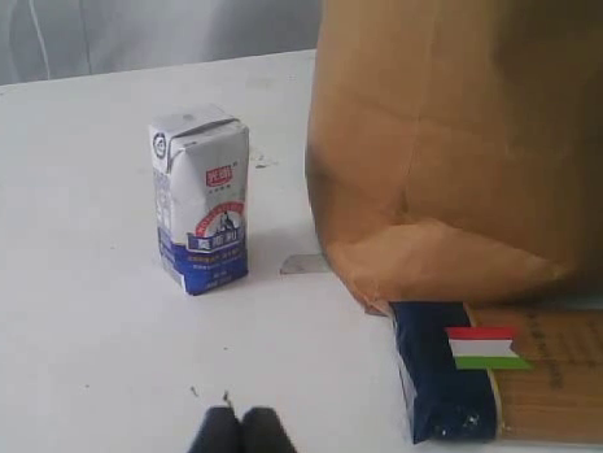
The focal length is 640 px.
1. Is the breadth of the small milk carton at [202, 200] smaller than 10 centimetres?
Yes.
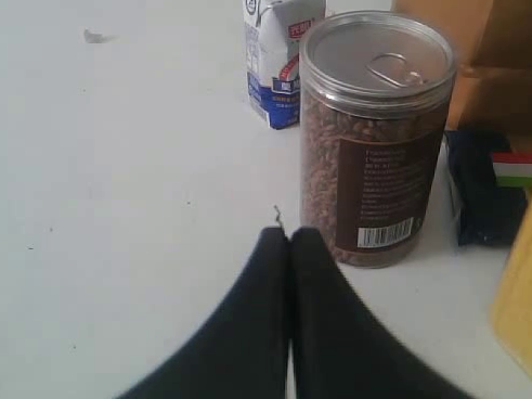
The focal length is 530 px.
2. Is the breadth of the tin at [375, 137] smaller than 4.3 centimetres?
No.
